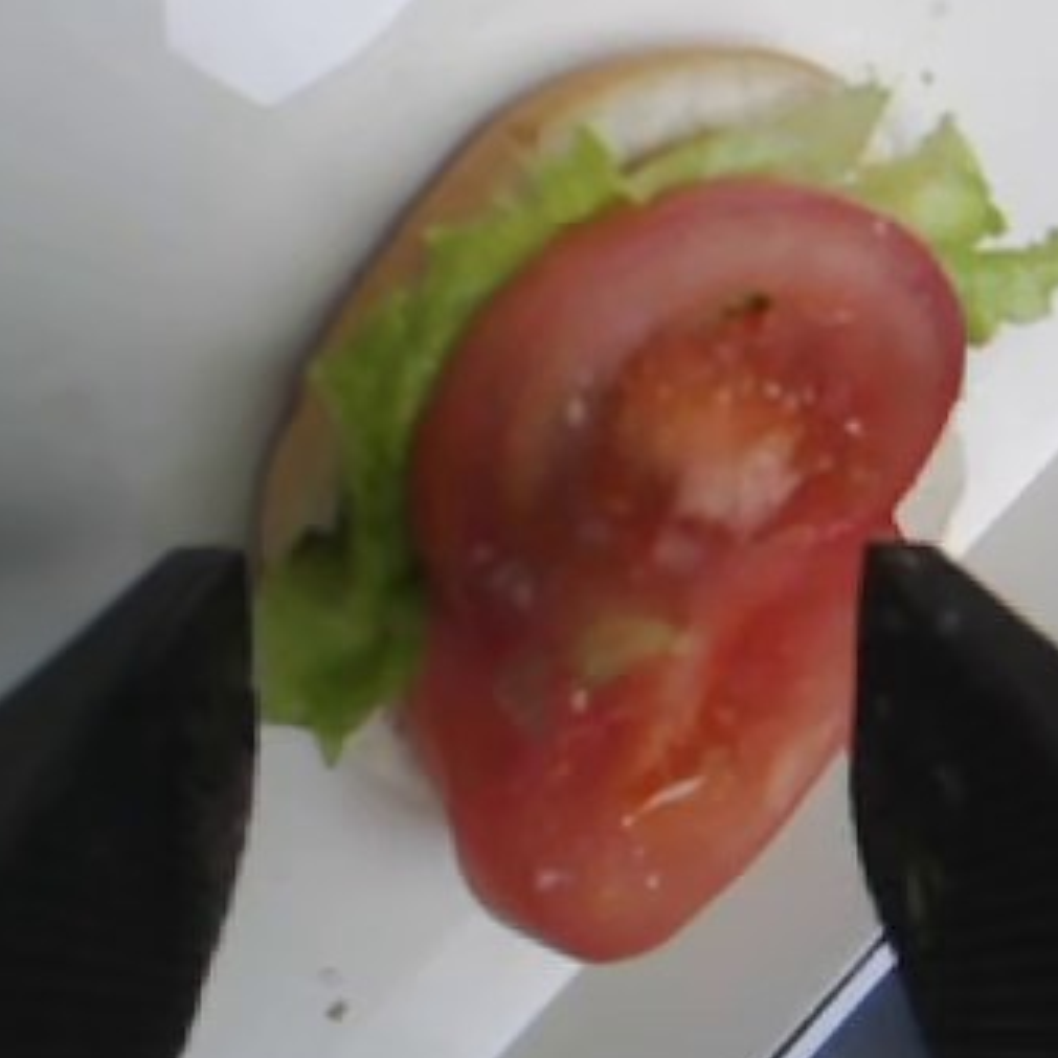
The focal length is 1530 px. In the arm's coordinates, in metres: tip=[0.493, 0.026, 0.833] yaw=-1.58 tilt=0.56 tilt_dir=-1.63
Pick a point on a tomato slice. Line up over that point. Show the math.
Tomato slice: pixel (682, 535)
Spot straight below the gripper: (436, 542)
Gap right in the picture ≈ 0.024 m
Gap up in the picture ≈ -0.005 m
Picture right, in the arm's axes = (cos(yaw), sin(yaw)) = (cos(-1.58), sin(-1.58)) = (-0.009, -1.000)
Picture up, in the arm's axes = (-sin(yaw), cos(yaw)) = (1.000, -0.009)
Move = gap right × picture right + gap up × picture up = 0.024 × (-0.009, -1.000) + (-0.005) × (1.000, -0.009) = (-0.005, -0.024) m
Goal = tip + move = (0.493, 0.026) + (-0.005, -0.024) = (0.488, 0.002) m
Distance to move = √((-0.005)² + (-0.024)²) = 0.025 m
Lined up to begin with (within 0.02 m)? 0.025 ≥ 0.02, so no
